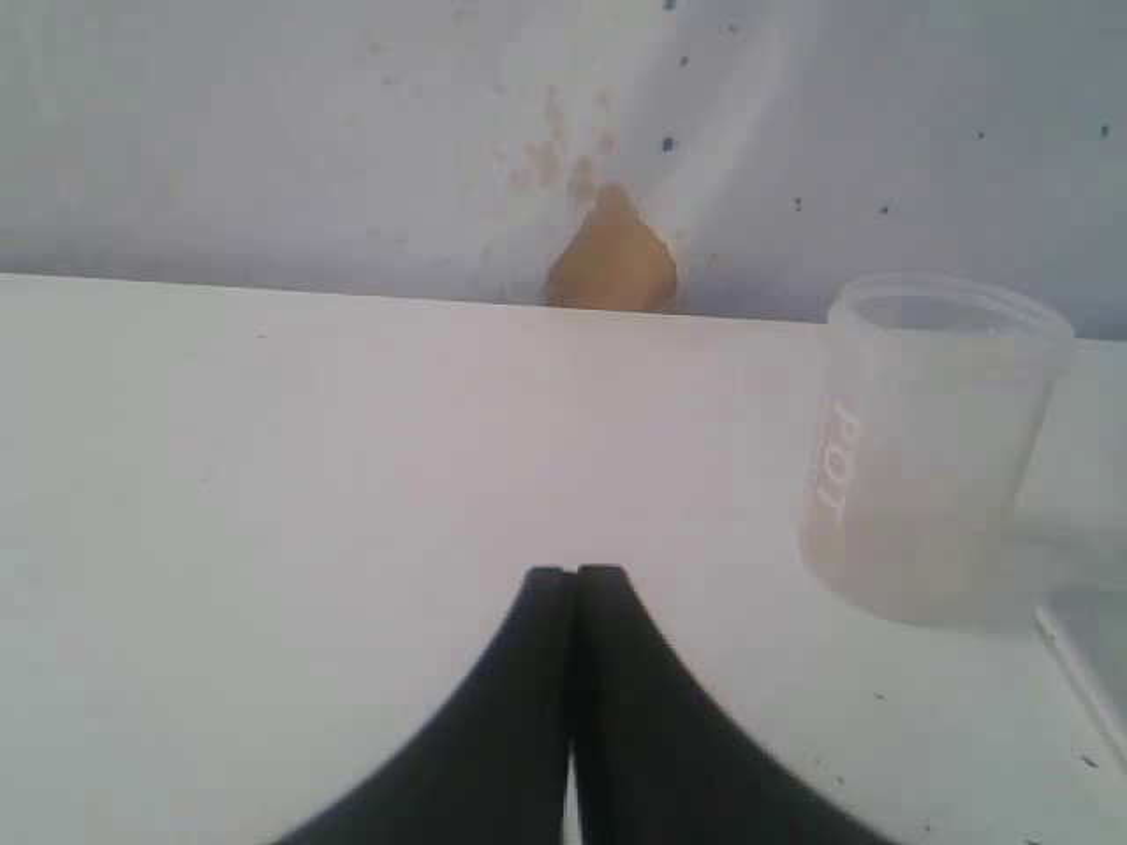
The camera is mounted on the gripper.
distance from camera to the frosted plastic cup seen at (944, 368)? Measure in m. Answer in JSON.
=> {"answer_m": 0.334}
